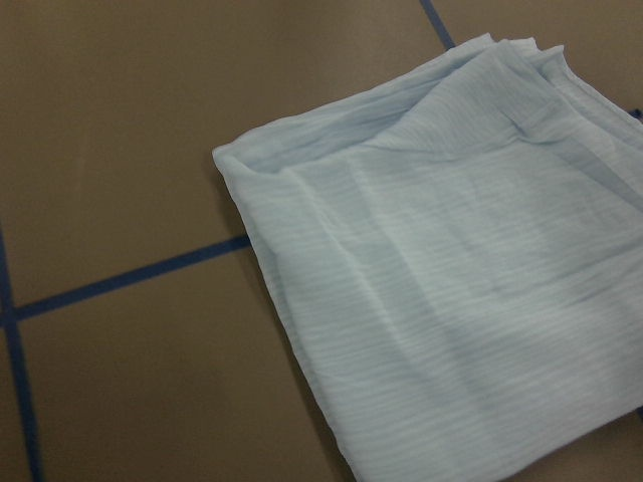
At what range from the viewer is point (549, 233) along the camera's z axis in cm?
35.1

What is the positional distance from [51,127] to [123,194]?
8.7cm

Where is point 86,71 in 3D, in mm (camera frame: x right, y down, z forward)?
(-197, -144, 390)

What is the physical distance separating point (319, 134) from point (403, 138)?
67 millimetres

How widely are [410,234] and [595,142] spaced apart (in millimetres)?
174

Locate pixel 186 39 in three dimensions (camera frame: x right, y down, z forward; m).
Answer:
(-0.117, -0.177, 0.404)

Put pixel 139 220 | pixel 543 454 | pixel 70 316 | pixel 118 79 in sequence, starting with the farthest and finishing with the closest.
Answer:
pixel 118 79 > pixel 139 220 > pixel 70 316 > pixel 543 454

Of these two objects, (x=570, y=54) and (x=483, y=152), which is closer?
(x=483, y=152)

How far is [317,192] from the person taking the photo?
0.357 m

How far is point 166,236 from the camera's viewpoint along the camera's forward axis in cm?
34.7

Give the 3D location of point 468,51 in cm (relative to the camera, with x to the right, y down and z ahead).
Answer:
(12.6, -16.5, 40.2)

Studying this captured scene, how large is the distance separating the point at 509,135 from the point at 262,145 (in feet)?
0.649

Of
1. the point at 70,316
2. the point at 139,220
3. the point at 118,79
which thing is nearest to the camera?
the point at 70,316

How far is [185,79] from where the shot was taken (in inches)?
15.40

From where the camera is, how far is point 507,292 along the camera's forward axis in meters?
0.336

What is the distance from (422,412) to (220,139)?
0.253 metres

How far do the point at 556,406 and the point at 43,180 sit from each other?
1.328 ft

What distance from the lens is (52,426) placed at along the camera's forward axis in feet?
0.996

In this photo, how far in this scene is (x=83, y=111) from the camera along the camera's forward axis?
14.89 inches

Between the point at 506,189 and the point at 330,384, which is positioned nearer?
the point at 330,384

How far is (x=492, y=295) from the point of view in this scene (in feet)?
1.096

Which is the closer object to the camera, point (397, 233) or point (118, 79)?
point (397, 233)

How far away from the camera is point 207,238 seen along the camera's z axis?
0.347m
